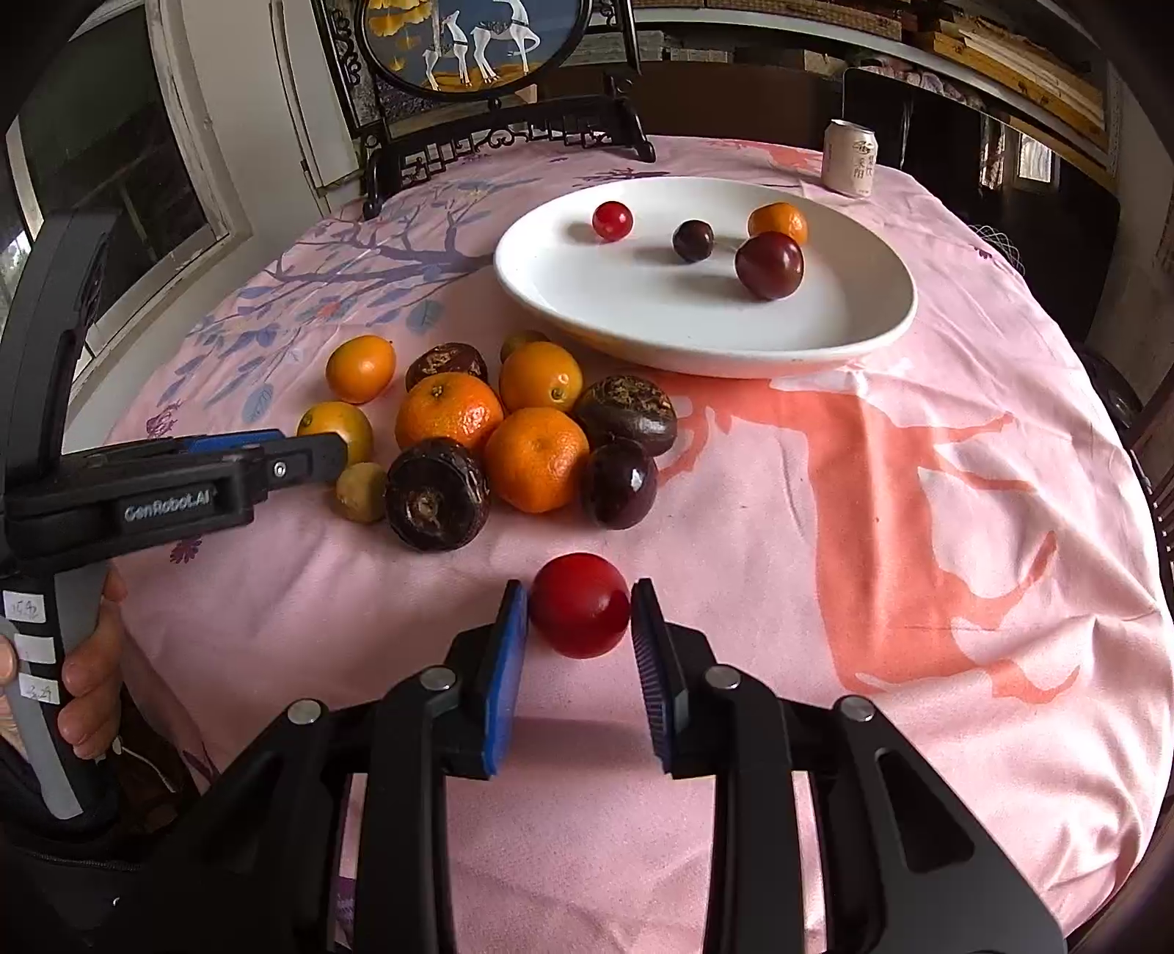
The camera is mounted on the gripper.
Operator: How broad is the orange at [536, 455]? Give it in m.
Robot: 0.034 m
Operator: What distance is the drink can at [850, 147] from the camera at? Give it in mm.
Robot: 323 mm
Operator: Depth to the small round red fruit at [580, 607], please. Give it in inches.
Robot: 4.5 in
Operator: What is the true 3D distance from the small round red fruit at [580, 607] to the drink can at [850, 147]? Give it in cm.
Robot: 53.3 cm
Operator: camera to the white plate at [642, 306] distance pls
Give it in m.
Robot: 0.233 m
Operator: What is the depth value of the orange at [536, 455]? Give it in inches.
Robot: 6.0 in
